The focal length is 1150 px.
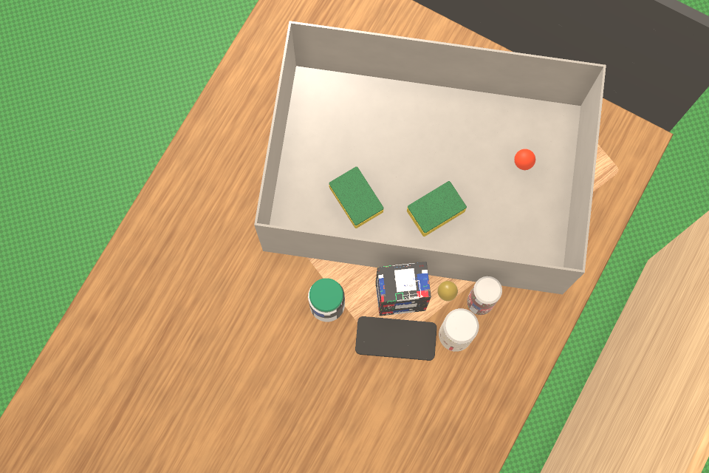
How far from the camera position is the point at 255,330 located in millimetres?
2254

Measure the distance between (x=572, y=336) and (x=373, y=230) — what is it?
3.420 ft

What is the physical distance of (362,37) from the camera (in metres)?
2.180

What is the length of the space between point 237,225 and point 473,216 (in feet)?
1.555

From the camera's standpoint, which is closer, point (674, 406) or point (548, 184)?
point (674, 406)

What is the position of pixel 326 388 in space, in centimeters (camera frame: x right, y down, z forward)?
(-5.4, 29.4, 222.9)

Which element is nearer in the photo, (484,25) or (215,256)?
(215,256)

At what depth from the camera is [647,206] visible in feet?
10.553

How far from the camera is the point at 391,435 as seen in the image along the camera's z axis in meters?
2.209

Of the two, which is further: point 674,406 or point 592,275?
point 592,275

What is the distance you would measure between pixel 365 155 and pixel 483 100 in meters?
0.269

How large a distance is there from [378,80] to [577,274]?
1.971 feet

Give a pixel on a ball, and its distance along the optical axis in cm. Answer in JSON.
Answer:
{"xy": [447, 290], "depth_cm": 223.3}

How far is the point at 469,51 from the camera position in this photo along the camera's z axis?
2.170 metres

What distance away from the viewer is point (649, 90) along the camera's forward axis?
7.976 feet

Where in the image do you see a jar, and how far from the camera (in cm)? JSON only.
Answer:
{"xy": [326, 299], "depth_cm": 215.1}

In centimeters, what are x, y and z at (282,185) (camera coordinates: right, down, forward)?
(-14.5, -10.2, 231.8)

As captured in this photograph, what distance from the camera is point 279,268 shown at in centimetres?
228.2

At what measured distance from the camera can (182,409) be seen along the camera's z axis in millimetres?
2218
